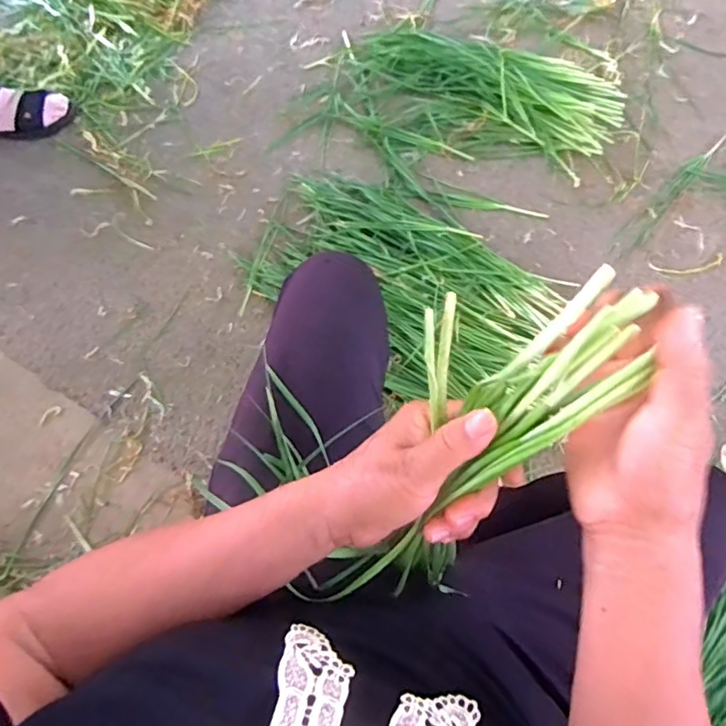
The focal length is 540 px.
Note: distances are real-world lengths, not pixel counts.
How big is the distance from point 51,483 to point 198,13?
1.019 meters

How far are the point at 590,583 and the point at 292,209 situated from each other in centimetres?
86.7

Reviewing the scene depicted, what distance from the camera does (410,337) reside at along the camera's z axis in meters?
0.863

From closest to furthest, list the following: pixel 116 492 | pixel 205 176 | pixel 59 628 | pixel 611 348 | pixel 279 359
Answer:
1. pixel 611 348
2. pixel 59 628
3. pixel 279 359
4. pixel 116 492
5. pixel 205 176

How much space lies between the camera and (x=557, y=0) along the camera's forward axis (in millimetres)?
1126

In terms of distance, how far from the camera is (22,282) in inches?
39.60

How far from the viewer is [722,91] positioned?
3.475ft

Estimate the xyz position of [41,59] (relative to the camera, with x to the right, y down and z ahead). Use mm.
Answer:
(-664, -637, 1122)

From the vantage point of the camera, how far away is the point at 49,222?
3.411 ft

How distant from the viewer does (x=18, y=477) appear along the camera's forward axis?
0.906 meters

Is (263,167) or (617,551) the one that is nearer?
(617,551)

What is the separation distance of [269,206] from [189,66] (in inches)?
15.81

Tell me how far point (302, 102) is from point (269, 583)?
1012 mm

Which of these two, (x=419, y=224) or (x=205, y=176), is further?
(x=205, y=176)

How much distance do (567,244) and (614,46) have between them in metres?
0.485

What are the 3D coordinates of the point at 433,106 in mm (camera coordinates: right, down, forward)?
(146, -525, 1061)

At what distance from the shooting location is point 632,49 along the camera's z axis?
1071 millimetres

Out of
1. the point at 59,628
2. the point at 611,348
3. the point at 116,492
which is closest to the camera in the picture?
the point at 611,348

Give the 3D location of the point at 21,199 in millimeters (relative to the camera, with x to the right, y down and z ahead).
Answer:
(-648, -317, 1051)

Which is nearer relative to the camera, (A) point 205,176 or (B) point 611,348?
(B) point 611,348

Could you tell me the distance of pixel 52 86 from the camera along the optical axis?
3.593ft

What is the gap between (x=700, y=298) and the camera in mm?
896

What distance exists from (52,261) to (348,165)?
0.578 meters
